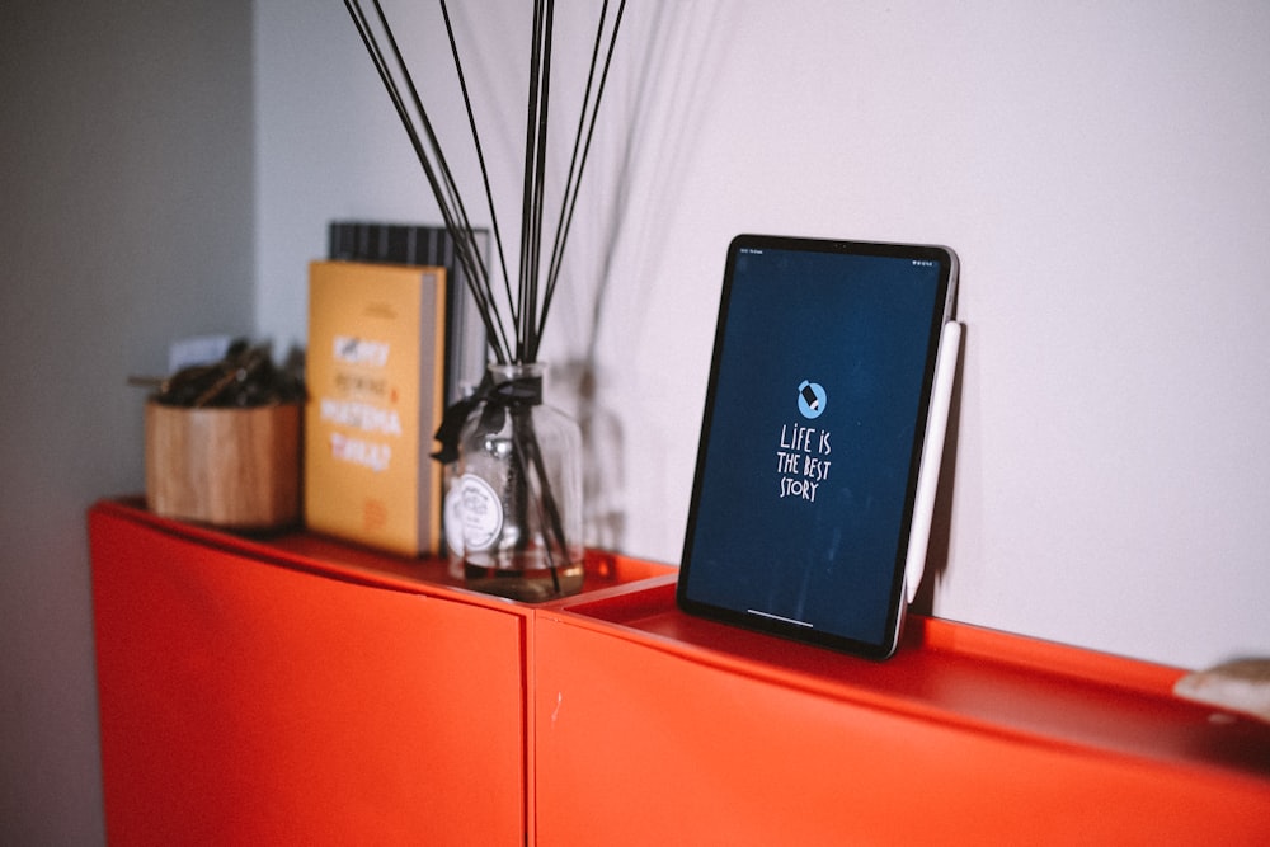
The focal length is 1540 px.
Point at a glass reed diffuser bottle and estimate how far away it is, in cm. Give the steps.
Pixel: (521, 490)
Opposite edges: (513, 366), (526, 600)
Span in the image = sqrt((526 - 513)^2 + (600 - 366)^2) = 234 px
True span: about 15.5 cm
Distance = focal length * true span / span in the image = 1540 * 15.5 / 234 = 102.0 cm
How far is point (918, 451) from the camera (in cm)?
88.3
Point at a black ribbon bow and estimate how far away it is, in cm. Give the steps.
Pixel: (492, 410)
Opposite edges: (432, 453), (539, 375)
Span in the image = sqrt((539 - 432)^2 + (453 - 375)^2) = 132 px
True span: about 8.7 cm
Distance = focal length * true span / span in the image = 1540 * 8.7 / 132 = 101.5 cm
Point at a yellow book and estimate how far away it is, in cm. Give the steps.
Pixel: (374, 404)
Opposite edges: (374, 264), (376, 546)
Span in the image = sqrt((376 - 374)^2 + (546 - 264)^2) = 282 px
True span: about 20.7 cm
Distance = focal length * true span / span in the image = 1540 * 20.7 / 282 = 113.0 cm
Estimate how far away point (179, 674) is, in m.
1.113
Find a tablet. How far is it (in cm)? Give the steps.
Pixel: (821, 437)
Opposite edges: (786, 635), (851, 243)
Span in the image = sqrt((851 - 786)^2 + (635 - 243)^2) = 397 px
True span: about 23.9 cm
Distance = focal length * true span / span in the image = 1540 * 23.9 / 397 = 92.7 cm
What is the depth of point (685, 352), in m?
1.022
